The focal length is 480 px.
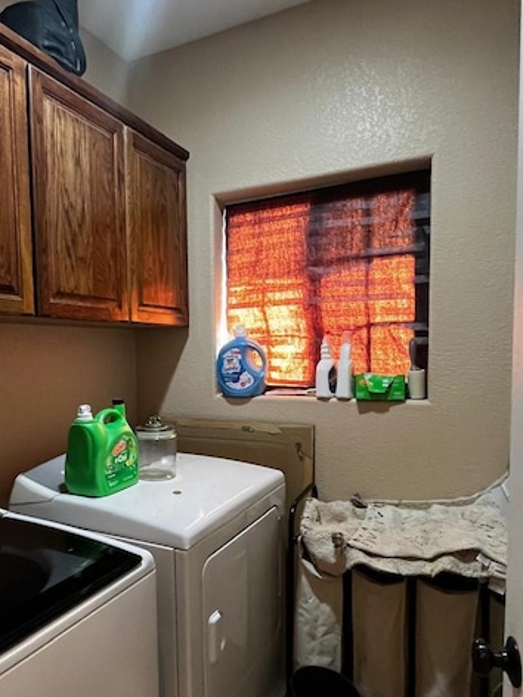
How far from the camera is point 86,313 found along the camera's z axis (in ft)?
5.39

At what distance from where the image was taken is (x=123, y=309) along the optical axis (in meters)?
1.83

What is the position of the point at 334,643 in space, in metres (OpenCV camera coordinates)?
(0.26, 1.08, 1.69)

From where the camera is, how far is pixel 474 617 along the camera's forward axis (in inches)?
61.0

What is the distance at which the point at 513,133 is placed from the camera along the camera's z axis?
6.19 ft

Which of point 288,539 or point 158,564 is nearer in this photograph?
point 158,564

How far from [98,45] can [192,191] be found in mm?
780

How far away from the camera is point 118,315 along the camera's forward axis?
1.81 metres

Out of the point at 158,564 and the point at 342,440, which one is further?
the point at 342,440

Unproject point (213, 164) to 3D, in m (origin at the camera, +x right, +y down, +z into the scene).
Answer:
(-0.24, -0.82, 2.25)

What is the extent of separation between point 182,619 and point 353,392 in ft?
3.85

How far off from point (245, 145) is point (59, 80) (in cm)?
86

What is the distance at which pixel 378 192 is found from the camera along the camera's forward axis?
84.8 inches

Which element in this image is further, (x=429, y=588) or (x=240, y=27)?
(x=240, y=27)

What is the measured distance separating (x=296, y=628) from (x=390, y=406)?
93 cm

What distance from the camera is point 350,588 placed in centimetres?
167

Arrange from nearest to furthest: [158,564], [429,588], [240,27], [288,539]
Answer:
1. [158,564]
2. [429,588]
3. [288,539]
4. [240,27]

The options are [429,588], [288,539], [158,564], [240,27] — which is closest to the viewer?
[158,564]

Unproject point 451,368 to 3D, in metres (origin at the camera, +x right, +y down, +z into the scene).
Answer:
(0.71, 0.09, 1.94)

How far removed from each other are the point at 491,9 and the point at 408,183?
600 mm

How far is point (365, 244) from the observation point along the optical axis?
217 centimetres

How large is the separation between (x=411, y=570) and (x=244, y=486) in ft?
1.97

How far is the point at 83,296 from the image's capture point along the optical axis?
1.63 meters
